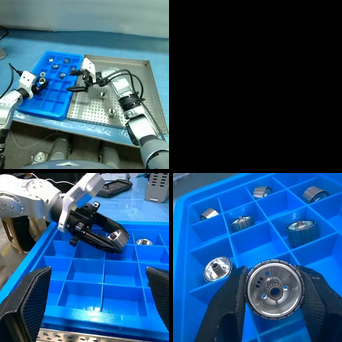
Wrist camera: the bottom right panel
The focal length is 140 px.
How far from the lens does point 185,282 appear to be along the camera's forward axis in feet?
0.407

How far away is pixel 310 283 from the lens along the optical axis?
7.7 centimetres

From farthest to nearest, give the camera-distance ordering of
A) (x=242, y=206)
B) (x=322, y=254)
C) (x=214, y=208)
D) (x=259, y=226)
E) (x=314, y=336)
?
(x=214, y=208)
(x=242, y=206)
(x=259, y=226)
(x=322, y=254)
(x=314, y=336)

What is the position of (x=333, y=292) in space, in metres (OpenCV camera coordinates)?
(0.038, 0.018, 0.067)

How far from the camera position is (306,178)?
8.73 inches

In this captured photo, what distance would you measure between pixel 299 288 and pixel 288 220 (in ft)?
0.355

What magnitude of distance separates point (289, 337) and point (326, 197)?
0.597 ft

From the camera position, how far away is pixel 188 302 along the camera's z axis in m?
0.115

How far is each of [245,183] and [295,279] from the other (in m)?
0.207

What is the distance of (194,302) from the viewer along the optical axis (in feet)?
0.405

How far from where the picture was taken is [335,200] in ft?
0.565

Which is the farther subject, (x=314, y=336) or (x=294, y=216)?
(x=294, y=216)

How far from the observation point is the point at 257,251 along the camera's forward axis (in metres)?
0.181

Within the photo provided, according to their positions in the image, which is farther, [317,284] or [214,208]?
[214,208]

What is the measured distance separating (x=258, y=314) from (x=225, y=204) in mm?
201

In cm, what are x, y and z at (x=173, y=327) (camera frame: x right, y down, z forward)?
(-5.7, 4.7, 9.0)

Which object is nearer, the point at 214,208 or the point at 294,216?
the point at 294,216

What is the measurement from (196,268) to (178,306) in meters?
0.061

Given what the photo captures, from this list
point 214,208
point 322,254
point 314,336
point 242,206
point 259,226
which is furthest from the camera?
point 214,208

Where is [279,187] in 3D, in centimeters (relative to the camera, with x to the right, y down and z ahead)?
(3.6, -11.4, 22.3)

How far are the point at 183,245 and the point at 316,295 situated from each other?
0.144 m

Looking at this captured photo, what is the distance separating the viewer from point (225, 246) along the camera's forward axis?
6.68 inches

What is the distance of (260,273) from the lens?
9.3 cm
